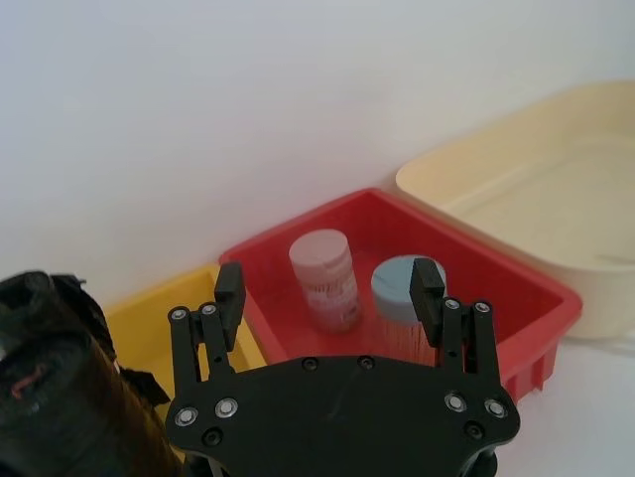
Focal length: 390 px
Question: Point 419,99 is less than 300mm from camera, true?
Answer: Nope.

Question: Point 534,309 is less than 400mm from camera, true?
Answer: Yep.

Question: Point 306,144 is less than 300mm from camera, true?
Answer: Nope.

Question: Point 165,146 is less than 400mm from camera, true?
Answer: Yep.

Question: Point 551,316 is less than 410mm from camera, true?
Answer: Yep.

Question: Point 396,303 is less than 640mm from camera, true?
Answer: Yep.

